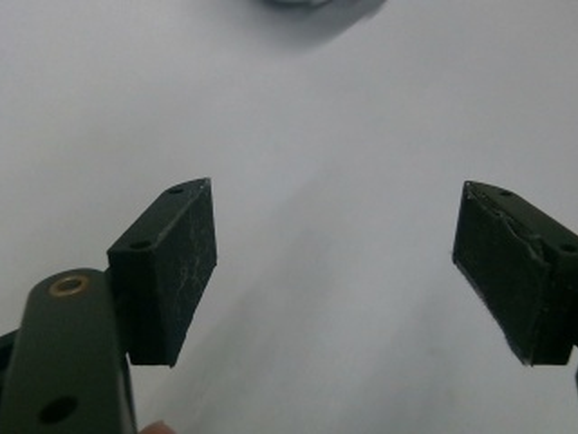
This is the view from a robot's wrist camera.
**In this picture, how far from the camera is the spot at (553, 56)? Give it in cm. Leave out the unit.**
23.6

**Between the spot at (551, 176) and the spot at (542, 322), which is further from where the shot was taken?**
spot at (551, 176)

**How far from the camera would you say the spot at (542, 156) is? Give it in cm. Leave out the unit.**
20.2

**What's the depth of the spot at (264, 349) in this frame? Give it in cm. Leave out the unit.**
14.7

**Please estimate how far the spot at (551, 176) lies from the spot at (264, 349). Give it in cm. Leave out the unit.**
17.1

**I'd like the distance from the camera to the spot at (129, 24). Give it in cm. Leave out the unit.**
20.9

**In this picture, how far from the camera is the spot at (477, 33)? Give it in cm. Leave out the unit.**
23.7

